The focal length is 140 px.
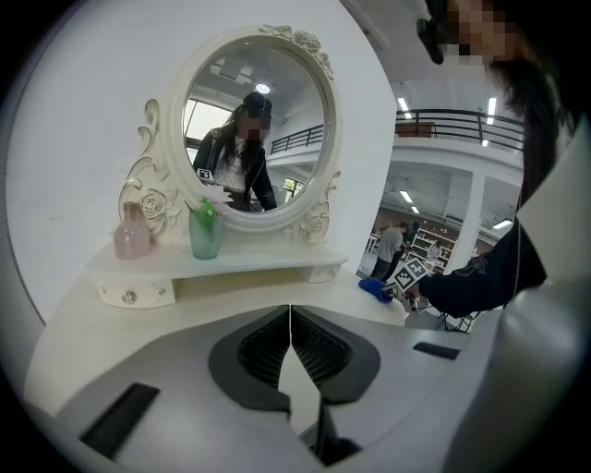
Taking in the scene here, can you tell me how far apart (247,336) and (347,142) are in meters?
0.655

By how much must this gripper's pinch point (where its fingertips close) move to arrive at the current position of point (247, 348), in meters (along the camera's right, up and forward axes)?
(-0.031, -0.005, -0.052)

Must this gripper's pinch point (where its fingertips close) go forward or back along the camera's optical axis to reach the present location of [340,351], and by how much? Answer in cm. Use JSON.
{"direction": "back", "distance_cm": 5.4}

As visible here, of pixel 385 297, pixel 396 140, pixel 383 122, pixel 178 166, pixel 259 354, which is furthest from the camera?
pixel 396 140

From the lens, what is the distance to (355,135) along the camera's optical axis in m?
0.498

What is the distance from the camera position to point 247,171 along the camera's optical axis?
0.353 metres

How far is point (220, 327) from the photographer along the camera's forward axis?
0.066 meters

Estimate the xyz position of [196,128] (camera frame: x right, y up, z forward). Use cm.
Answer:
(-22.6, 25.0, 23.8)

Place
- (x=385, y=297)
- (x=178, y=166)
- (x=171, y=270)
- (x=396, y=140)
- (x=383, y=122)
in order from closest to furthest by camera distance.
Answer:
(x=171, y=270)
(x=178, y=166)
(x=385, y=297)
(x=383, y=122)
(x=396, y=140)

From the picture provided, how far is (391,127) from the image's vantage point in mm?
711

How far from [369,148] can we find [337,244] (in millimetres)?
539

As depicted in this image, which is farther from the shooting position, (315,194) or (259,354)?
(315,194)

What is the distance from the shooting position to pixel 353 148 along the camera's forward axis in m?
0.519

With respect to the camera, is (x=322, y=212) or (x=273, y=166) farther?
(x=322, y=212)

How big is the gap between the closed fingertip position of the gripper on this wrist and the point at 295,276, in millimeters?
384

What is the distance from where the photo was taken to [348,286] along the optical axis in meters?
0.507

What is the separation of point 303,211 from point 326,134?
0.311 metres

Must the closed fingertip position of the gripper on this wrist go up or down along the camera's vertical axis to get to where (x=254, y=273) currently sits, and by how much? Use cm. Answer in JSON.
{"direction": "down", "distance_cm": 7.1}

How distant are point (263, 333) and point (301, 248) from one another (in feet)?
1.480

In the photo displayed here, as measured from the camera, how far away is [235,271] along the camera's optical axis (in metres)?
0.286

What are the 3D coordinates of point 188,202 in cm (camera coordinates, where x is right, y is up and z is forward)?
(-23.3, 7.4, 26.5)

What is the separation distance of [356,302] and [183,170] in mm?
609

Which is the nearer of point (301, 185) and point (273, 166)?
point (273, 166)

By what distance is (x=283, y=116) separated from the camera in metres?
0.350

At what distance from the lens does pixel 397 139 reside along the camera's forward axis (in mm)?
2040

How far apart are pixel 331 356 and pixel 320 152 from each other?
0.565 meters

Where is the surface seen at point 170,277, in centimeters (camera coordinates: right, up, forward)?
(-22.1, -7.6, 19.8)
